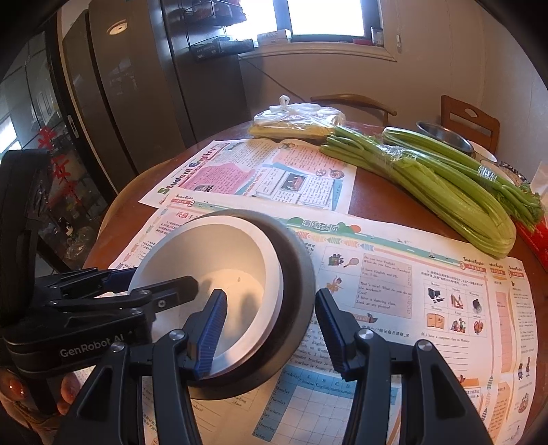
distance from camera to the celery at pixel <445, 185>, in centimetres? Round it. Roughly 22 centimetres
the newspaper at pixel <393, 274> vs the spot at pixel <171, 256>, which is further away The newspaper at pixel <393, 274>
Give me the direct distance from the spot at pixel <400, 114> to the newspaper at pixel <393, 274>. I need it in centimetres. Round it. Roughly 121 centimetres
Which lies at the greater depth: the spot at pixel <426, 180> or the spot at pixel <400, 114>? The spot at pixel <400, 114>
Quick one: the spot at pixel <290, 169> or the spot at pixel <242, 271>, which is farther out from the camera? The spot at pixel <290, 169>
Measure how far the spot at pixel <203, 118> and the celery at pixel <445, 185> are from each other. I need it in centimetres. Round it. Roughly 96 centimetres
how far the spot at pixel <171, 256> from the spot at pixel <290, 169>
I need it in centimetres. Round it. Roughly 27 centimetres
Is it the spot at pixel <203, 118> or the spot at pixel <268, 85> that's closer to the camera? The spot at pixel <203, 118>
